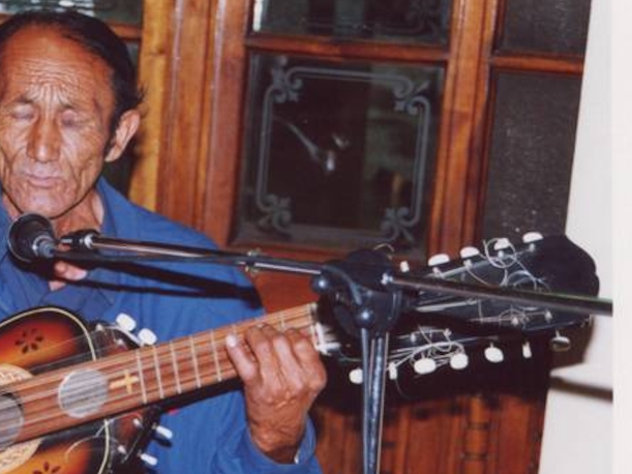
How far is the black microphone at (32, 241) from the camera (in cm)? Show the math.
Edge pixels: (7, 239), (57, 239)
True span parallel to the image plane ~ 5.2 cm
Apparent span = 57 - 7 = 50 px
Focal length ~ 2330 px
Distance = focal length * true span / apparent span = 2330 * 5.2 / 50 = 242.3 cm
